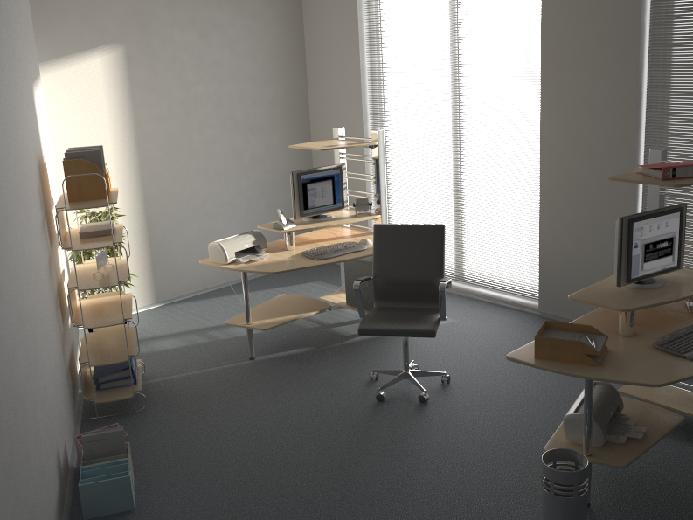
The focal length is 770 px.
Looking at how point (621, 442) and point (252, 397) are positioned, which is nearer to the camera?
point (621, 442)

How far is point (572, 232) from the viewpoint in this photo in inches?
234

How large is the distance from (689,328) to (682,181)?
0.76m

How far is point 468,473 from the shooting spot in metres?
4.14

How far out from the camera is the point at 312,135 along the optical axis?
26.3ft

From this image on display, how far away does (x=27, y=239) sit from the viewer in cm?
388

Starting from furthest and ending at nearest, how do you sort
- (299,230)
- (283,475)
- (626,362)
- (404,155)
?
(404,155)
(299,230)
(283,475)
(626,362)

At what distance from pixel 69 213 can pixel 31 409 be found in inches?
132

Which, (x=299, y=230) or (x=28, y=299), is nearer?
(x=28, y=299)

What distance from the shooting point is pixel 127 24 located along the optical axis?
21.3ft

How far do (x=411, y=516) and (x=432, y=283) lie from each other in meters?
1.75

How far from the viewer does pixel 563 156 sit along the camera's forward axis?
5.86m

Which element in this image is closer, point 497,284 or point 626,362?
point 626,362

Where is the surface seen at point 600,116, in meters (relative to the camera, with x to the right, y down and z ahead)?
(1.84, -1.04, 5.55)

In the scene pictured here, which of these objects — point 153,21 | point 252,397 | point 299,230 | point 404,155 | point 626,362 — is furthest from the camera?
point 404,155

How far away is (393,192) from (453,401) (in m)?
2.93

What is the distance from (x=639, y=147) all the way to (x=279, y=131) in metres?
3.63

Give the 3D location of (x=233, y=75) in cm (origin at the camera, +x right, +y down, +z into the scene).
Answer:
(-106, -174, 729)

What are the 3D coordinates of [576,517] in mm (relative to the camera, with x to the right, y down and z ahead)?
(1036, 1161, 3491)

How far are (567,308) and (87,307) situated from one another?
3605 mm

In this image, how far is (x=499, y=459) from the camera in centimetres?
426

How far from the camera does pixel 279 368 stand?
5.62 metres

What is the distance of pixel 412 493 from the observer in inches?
157
